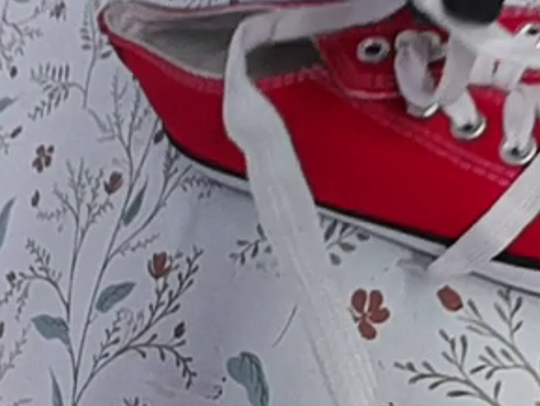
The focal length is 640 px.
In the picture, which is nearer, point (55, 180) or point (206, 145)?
point (206, 145)

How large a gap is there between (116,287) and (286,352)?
8.8 centimetres

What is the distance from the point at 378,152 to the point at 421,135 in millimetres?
14

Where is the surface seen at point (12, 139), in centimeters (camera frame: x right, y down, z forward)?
(-15.0, -3.4, 34.8)

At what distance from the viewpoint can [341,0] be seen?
0.191m

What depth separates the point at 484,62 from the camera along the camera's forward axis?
0.166m

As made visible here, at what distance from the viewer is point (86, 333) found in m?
0.270

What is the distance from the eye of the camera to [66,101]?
1.096ft

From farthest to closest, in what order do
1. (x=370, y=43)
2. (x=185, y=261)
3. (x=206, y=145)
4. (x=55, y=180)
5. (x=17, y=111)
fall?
1. (x=17, y=111)
2. (x=55, y=180)
3. (x=185, y=261)
4. (x=206, y=145)
5. (x=370, y=43)

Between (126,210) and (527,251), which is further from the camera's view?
(126,210)

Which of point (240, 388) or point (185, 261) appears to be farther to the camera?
point (185, 261)

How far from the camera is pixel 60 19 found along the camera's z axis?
0.369m

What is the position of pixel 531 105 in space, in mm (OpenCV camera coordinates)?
(70, -26, 160)

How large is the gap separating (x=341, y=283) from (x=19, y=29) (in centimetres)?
29.1

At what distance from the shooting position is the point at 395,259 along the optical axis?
8.46 inches

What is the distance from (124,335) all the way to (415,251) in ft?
0.414

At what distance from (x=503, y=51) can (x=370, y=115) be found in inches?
1.79

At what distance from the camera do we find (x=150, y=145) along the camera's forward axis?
29.0 centimetres

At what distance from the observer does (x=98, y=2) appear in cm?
35.6

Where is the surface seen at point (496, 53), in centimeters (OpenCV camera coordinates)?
(5.4, -3.6, 14.4)

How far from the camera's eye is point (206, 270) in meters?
0.251

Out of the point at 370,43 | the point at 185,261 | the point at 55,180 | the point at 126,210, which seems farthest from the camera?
the point at 55,180

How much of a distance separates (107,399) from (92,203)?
92mm
